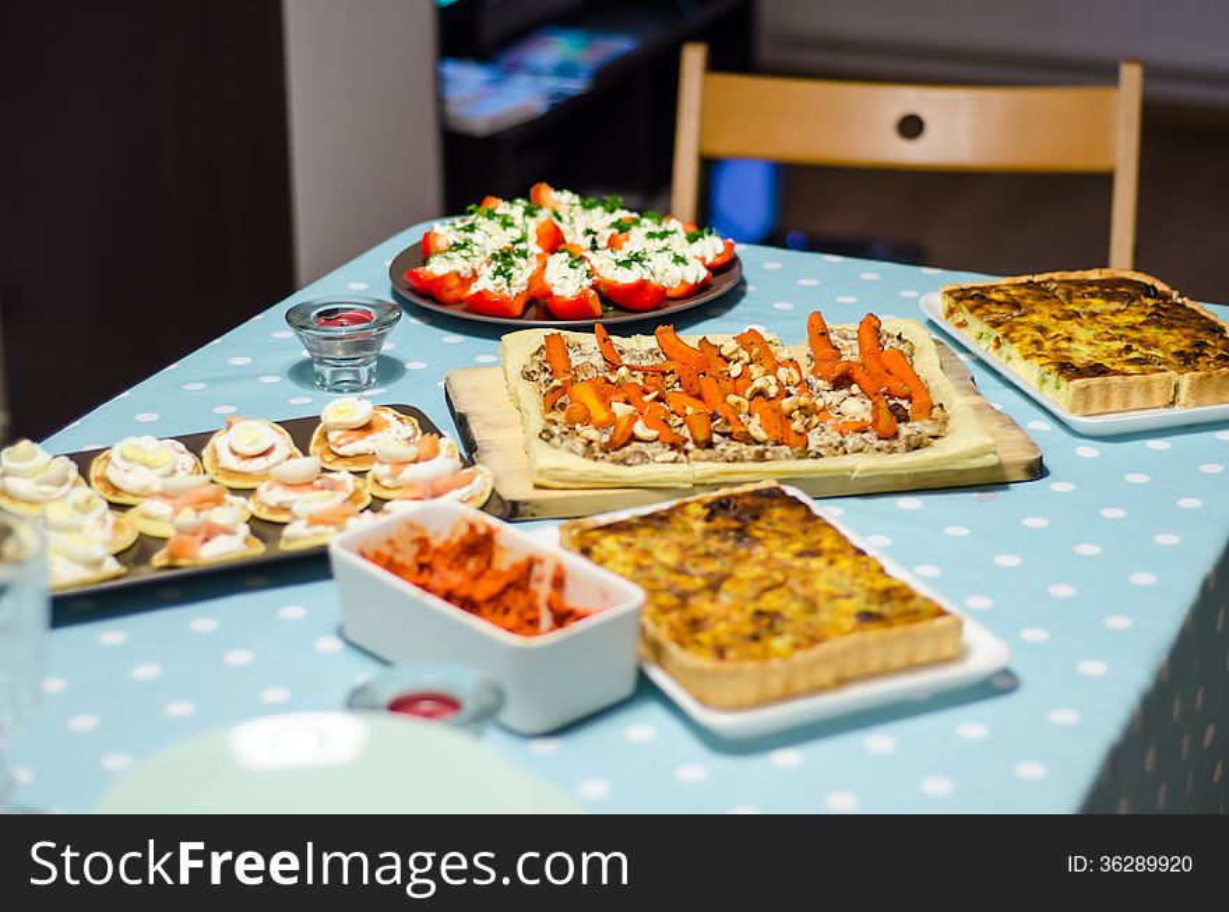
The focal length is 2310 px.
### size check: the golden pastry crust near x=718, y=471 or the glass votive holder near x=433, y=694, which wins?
It'd be the golden pastry crust.

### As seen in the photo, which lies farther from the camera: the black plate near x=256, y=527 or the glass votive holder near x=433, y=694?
The black plate is the more distant one.

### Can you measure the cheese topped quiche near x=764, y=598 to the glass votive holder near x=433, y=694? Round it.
~0.2m

